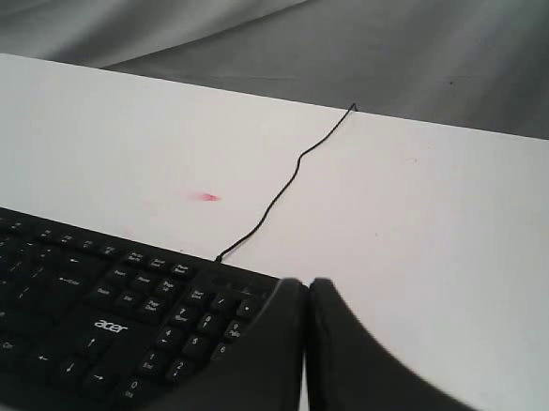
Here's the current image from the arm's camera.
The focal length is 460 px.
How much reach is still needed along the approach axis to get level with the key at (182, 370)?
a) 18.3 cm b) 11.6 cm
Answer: b
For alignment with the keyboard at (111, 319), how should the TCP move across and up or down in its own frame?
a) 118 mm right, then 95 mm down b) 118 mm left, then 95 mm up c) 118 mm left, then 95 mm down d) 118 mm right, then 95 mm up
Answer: c
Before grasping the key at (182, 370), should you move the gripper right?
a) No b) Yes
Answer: a
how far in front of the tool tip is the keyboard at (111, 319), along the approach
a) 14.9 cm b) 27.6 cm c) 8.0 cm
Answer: a
